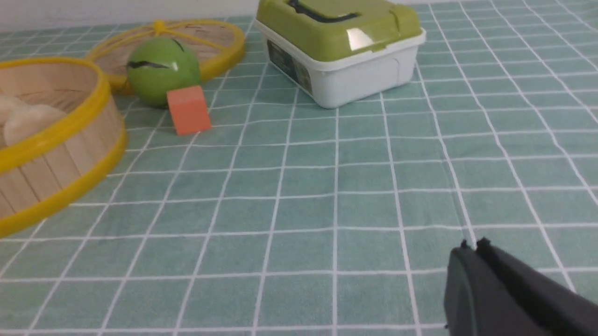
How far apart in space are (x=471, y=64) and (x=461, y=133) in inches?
6.29

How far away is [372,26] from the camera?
16.73 inches

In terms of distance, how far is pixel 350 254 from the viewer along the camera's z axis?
0.986 ft

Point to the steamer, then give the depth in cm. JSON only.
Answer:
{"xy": [60, 135], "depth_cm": 35.1}

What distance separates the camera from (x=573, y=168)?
351 millimetres

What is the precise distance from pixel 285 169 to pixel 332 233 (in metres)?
0.094

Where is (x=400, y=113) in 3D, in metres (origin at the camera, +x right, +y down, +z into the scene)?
(0.098, -0.066, 0.446)

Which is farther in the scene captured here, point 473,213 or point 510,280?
point 473,213

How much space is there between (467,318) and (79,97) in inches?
18.85

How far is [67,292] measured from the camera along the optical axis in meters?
0.298

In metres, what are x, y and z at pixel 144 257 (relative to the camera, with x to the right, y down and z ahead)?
(-0.122, 0.061, 0.317)

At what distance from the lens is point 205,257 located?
311 millimetres

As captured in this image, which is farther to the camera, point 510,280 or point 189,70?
point 189,70

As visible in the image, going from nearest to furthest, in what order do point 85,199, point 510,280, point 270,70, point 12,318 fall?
point 510,280, point 12,318, point 85,199, point 270,70

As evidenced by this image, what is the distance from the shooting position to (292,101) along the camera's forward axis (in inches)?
19.16

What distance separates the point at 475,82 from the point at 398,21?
0.404 ft

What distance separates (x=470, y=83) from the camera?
0.483m

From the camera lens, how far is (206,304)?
0.280 metres
